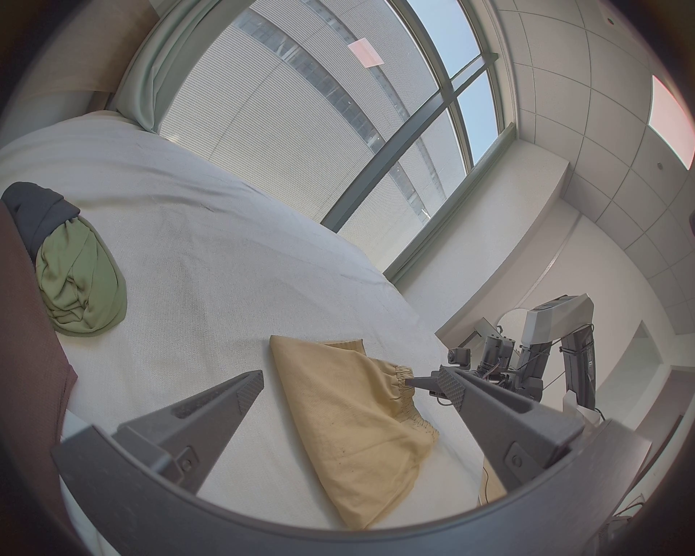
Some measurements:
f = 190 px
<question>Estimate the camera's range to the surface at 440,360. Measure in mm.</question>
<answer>709</answer>
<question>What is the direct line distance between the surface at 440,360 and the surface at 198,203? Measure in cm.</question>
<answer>99.2</answer>
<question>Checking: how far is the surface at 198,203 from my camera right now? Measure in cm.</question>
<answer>37.1</answer>
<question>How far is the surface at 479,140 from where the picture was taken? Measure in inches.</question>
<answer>62.6</answer>
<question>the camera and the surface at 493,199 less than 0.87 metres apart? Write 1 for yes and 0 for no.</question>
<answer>0</answer>
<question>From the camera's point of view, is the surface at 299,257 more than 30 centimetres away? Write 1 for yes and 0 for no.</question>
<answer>1</answer>
